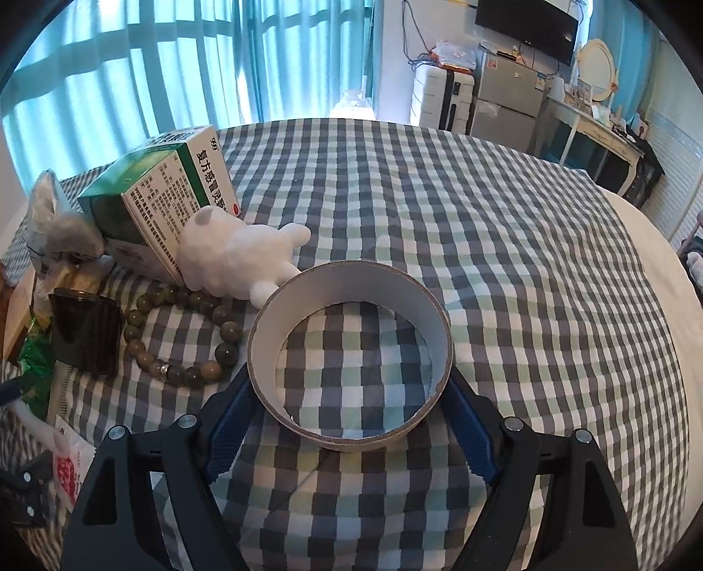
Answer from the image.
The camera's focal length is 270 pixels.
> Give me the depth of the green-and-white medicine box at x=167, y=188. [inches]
Looks like 4.1 inches.
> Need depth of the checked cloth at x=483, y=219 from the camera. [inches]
Somewhere near 6.9 inches.
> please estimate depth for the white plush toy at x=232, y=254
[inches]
It's roughly 4.6 inches from the lens.
